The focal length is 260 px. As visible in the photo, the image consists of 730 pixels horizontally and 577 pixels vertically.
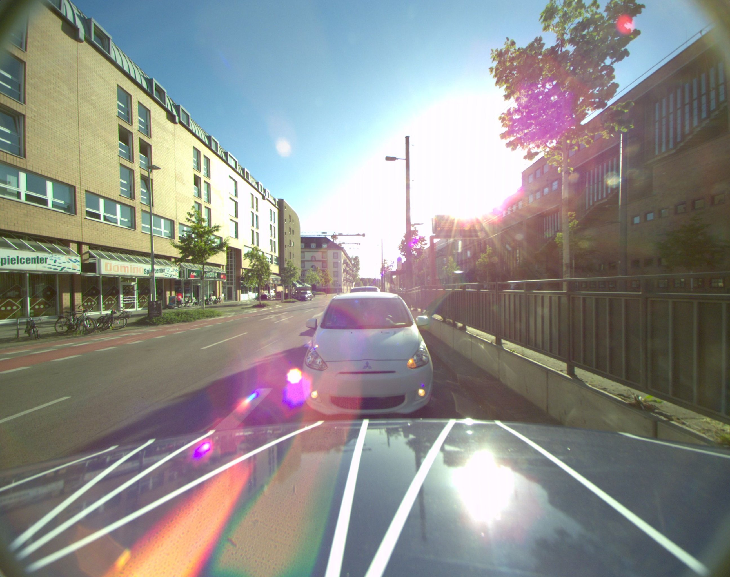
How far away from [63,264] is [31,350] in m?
8.75

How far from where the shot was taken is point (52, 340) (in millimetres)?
10151

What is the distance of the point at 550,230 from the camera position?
39.7 m

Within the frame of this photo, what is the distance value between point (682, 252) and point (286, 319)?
92.8ft

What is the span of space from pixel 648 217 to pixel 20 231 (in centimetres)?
4837

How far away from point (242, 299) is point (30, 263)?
80.7 ft

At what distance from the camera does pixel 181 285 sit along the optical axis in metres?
25.2

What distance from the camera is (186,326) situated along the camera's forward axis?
13.7m

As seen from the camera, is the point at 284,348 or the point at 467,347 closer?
the point at 467,347

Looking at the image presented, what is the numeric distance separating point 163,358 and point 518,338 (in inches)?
327

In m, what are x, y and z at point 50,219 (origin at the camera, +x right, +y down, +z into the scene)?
(-17.38, -3.98, 14.11)

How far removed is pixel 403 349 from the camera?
10.8 feet

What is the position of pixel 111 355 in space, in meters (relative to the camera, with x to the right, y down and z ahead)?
(-7.35, 1.85, 7.38)

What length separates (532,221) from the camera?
142 feet

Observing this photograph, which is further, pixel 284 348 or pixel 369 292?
pixel 369 292

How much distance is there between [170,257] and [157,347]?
61.0 feet

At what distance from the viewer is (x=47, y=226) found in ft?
45.8

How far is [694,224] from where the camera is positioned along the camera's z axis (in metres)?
18.9

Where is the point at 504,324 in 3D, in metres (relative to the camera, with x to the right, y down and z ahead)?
(1.99, 0.48, 3.69)

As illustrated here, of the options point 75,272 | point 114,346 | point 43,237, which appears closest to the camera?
point 114,346

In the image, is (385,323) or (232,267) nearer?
(385,323)

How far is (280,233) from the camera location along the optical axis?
2026 inches

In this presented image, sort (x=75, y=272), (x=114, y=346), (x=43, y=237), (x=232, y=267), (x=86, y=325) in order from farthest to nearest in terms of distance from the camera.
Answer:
(x=232, y=267) → (x=75, y=272) → (x=43, y=237) → (x=86, y=325) → (x=114, y=346)
